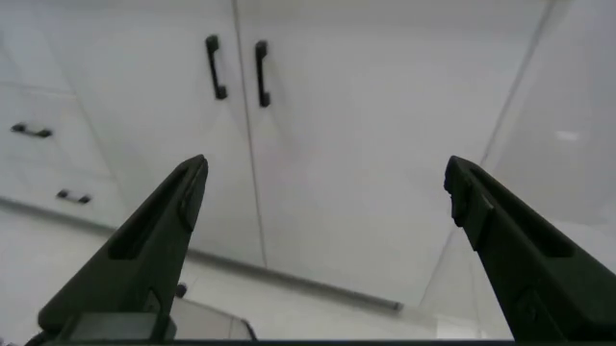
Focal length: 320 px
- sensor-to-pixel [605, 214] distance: 47.9 cm
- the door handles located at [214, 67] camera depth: 49.4 cm
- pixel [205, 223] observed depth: 78.4 cm
